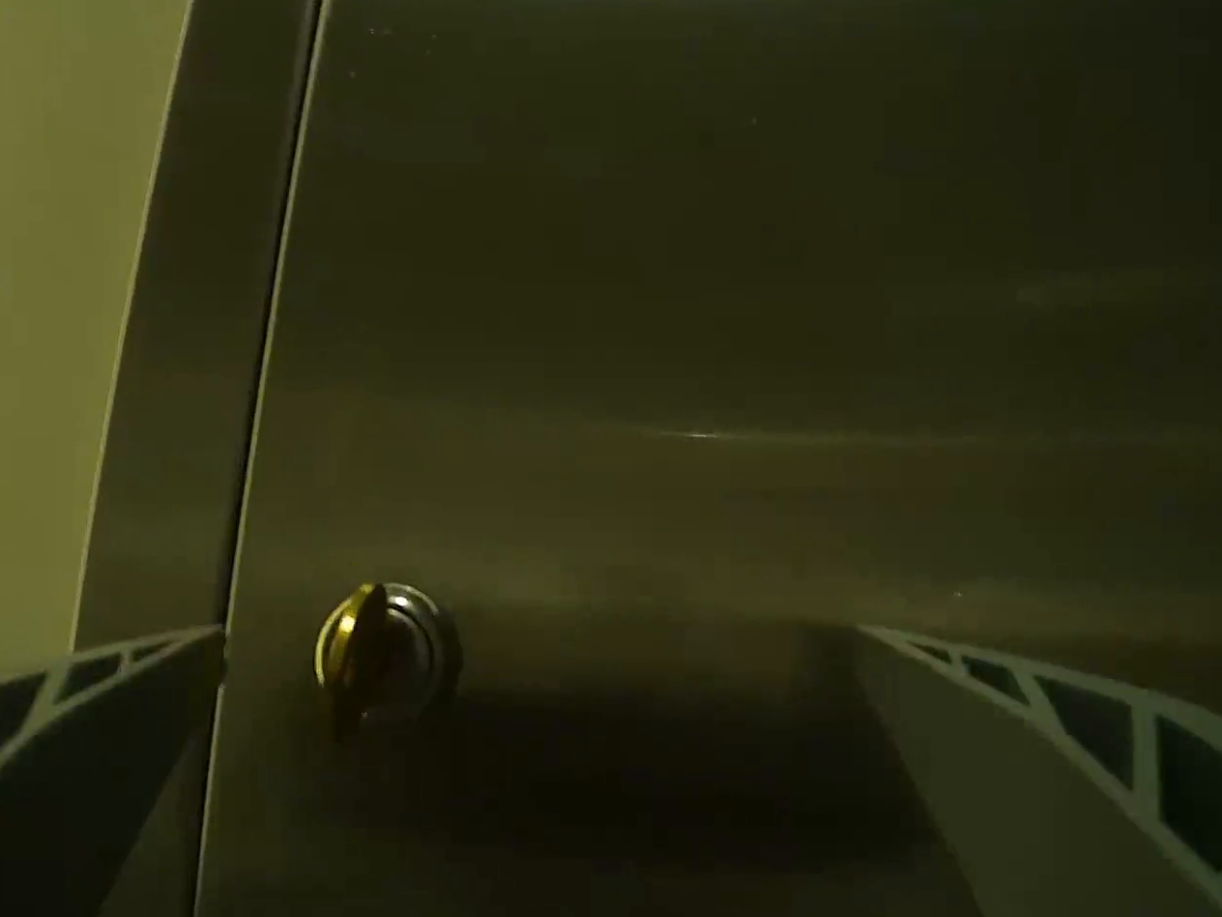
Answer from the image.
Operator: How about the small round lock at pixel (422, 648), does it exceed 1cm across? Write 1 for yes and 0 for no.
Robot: 1
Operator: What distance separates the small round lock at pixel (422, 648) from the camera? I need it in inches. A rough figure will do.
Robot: Roughly 6in.
